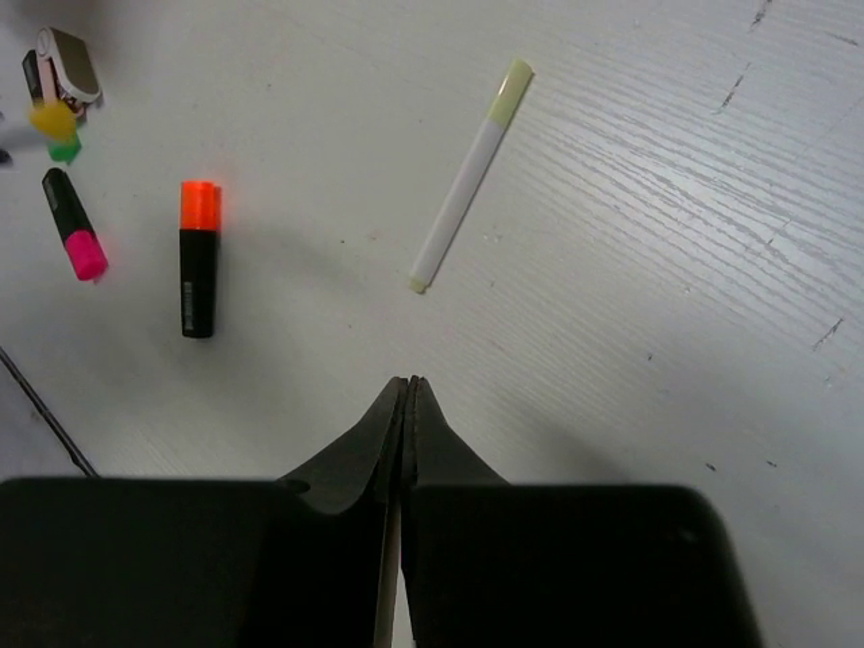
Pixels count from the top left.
[request] Can you confirm the pink cap lies to the right of the end effector?
(A) Yes
(B) No
[reply] (B) No
[request] how far till the fingertips are even with the pink cap
(A) 16 centimetres
(B) 32 centimetres
(C) 23 centimetres
[reply] (C) 23 centimetres
